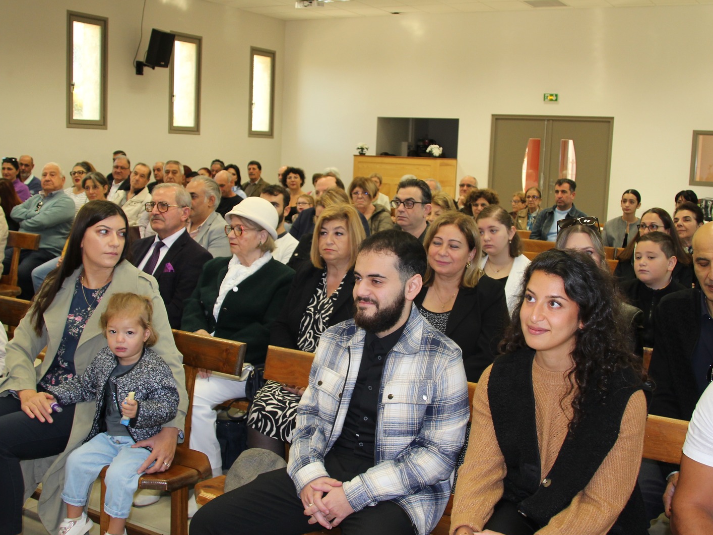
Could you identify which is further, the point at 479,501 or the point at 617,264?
the point at 617,264

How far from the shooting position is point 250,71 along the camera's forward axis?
573 inches

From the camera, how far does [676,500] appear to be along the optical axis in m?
1.90

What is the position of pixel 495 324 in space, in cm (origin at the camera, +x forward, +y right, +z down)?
(305, 59, 24)

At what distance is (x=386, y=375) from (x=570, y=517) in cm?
69

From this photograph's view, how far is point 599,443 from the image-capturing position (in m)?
1.85

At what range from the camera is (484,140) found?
530 inches

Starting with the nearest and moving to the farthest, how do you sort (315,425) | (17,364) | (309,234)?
(315,425), (17,364), (309,234)

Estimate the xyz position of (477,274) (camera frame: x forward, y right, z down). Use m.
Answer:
(3.24, 0.54, 0.03)

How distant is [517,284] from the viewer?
3758 millimetres

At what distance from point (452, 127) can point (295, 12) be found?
3875 mm

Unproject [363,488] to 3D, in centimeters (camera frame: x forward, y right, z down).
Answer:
(213, 2, 65)

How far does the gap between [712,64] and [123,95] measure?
31.7 ft

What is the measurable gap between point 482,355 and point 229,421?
1334 mm

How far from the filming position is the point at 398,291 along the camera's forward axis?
236 cm

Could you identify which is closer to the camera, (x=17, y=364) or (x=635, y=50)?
(x=17, y=364)

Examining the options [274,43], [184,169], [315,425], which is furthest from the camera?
[274,43]

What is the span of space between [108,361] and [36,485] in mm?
626

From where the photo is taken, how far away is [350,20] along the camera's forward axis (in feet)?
47.9

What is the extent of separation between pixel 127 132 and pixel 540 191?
7278 mm

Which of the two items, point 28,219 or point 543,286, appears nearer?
point 543,286

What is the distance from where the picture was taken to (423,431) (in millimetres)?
2249

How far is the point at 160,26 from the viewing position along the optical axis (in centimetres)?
1271
